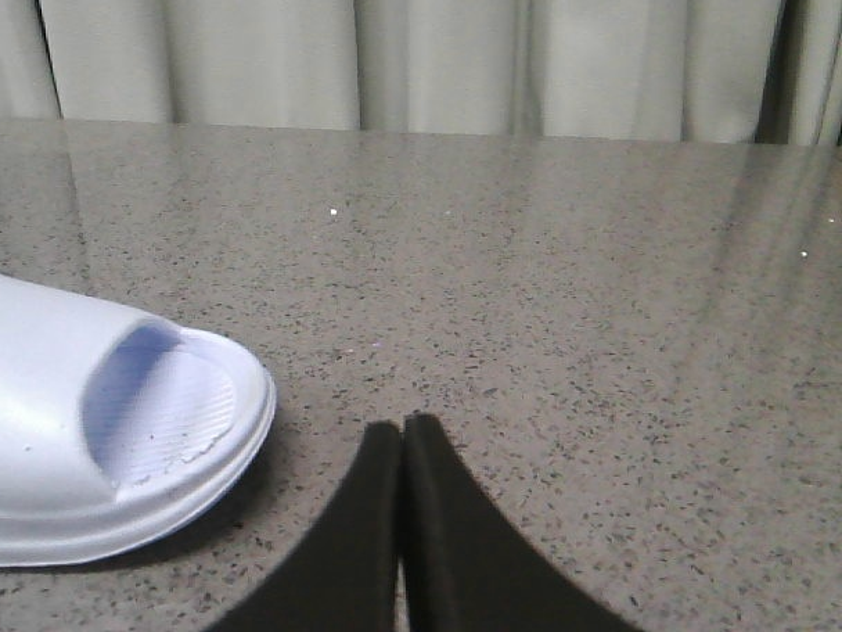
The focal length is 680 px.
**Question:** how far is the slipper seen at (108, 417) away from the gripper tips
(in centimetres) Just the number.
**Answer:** 12.8

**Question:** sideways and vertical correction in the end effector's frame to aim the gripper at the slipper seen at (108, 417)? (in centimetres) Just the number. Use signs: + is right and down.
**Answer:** [-8.9, 3.9]

